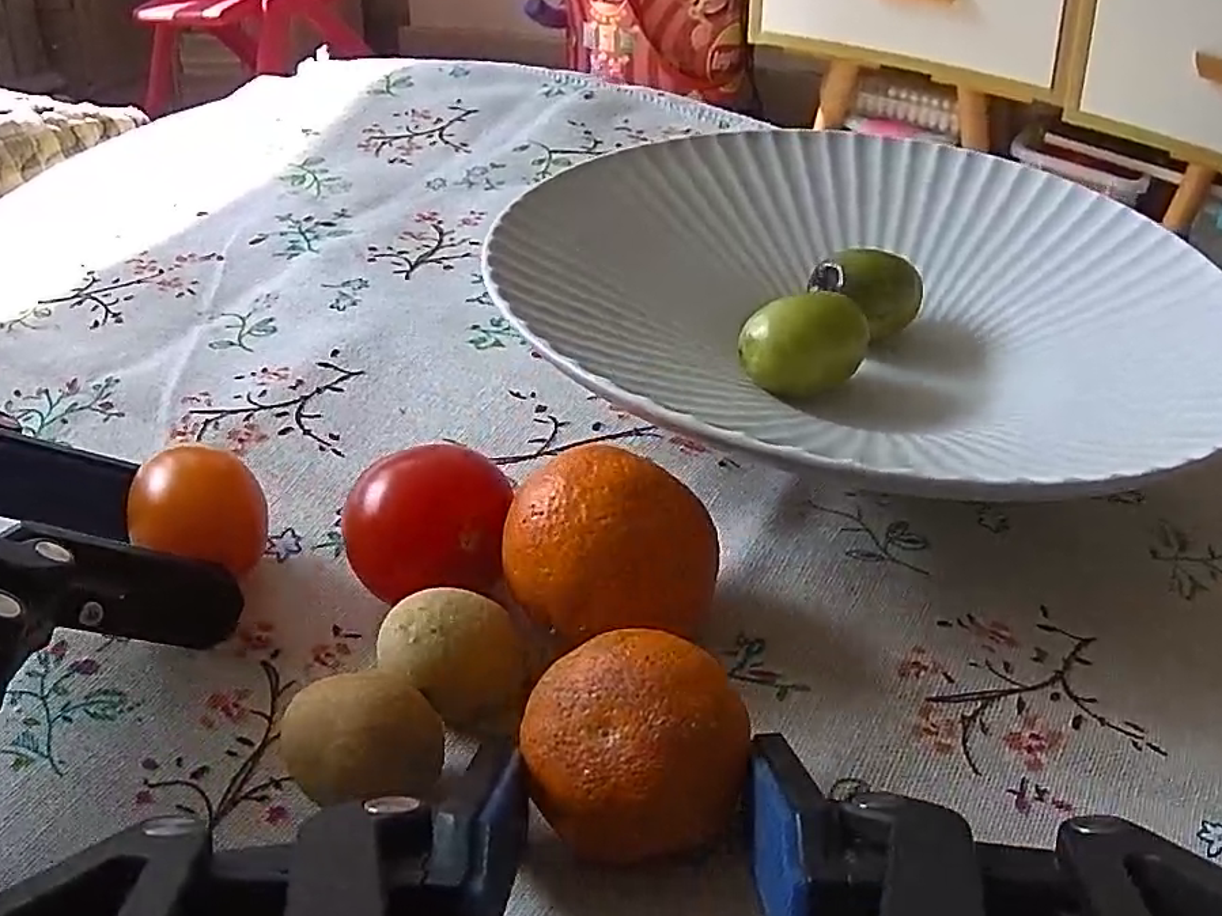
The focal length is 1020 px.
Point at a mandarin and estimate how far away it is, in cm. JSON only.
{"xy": [636, 733], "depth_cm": 12.8}
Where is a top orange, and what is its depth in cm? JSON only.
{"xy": [606, 542], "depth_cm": 17.6}
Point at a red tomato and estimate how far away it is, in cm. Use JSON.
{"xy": [190, 500], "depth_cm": 19.1}
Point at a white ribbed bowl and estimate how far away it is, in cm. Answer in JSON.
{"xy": [1074, 352], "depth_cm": 26.3}
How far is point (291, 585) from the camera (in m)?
0.21
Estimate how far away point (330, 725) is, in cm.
15.7
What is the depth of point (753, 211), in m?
0.31
